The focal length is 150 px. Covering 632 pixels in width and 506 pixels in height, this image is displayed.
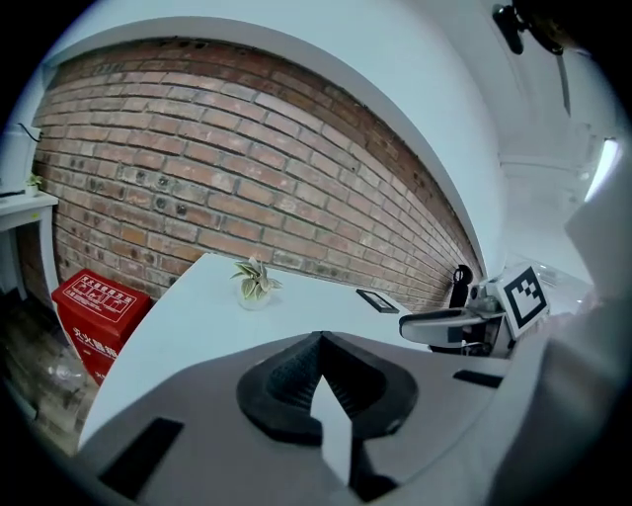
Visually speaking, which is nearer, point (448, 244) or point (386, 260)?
point (386, 260)

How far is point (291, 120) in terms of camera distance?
373 mm

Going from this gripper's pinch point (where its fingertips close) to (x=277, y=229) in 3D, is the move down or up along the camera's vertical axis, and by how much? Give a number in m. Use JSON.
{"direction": "up", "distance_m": 0.132}

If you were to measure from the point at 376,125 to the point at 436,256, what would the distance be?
0.92 m

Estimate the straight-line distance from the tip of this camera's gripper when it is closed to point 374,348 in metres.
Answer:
0.04

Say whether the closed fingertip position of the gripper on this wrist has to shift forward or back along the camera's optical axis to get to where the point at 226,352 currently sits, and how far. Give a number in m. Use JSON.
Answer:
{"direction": "forward", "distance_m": 0.042}

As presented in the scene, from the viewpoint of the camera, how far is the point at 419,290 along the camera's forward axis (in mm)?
910

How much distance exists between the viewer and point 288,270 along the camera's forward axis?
51.4 centimetres

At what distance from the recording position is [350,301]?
0.46 metres

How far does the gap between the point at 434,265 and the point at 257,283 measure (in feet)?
3.84

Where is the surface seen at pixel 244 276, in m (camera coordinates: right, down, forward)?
(-0.121, 0.036, 0.232)

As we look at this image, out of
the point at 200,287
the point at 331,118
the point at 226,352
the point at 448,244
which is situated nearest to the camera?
the point at 226,352

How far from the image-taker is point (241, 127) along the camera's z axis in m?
0.33

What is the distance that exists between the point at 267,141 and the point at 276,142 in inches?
1.06

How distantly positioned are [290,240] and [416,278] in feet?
2.72

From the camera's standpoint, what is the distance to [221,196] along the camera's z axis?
371 mm

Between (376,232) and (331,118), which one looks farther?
(376,232)

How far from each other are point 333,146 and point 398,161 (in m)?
0.33

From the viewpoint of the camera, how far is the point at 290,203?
453 millimetres

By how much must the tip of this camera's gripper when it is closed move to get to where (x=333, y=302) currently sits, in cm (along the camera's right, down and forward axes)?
(3.7, 8.5, 30.3)

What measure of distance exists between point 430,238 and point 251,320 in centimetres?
101.4

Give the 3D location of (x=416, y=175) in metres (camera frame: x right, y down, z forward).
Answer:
(0.496, -0.399, 0.618)

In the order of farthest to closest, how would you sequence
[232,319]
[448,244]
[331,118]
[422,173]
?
[448,244] → [422,173] → [331,118] → [232,319]

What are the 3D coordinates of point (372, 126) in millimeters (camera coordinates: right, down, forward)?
(221, -511, 468)

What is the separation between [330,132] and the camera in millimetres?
427

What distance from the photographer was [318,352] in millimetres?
98

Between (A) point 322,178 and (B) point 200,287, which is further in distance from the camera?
(A) point 322,178
